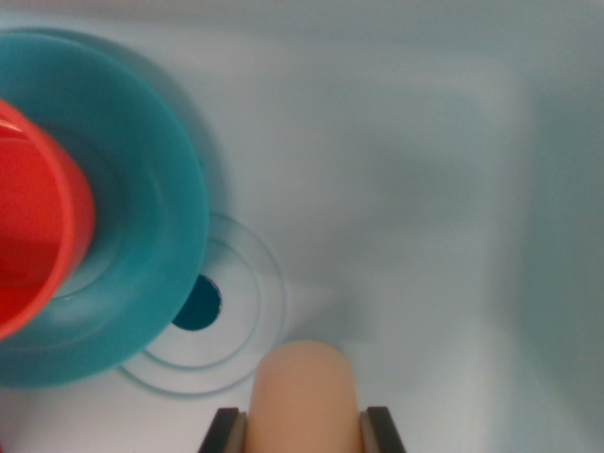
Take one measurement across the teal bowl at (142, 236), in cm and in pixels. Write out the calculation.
Physical size ≈ 8.9 cm
Edges: (104, 54), (104, 370)
Apparent size = 370 - 54 = 316 px
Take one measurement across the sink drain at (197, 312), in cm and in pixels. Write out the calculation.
Physical size ≈ 1.6 cm
Edges: (188, 330), (214, 284)
Apparent size = sqrt((214 - 188)^2 + (330 - 284)^2) = 53 px
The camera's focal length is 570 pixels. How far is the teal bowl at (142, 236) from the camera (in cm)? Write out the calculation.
Depth = focal length * physical size / apparent size = 570 * 8.9 / 316 = 16.1 cm
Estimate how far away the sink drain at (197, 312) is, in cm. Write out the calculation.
Depth = focal length * physical size / apparent size = 570 * 1.6 / 53 = 17.2 cm
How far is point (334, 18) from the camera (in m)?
0.16
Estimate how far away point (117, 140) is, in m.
0.16
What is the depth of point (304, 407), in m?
0.13
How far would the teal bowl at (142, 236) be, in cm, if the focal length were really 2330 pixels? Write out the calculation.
Depth = focal length * physical size / apparent size = 2330 * 8.9 / 316 = 65.6 cm
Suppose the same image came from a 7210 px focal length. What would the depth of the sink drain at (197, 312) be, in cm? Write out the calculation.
Depth = focal length * physical size / apparent size = 7210 * 1.6 / 53 = 217.7 cm
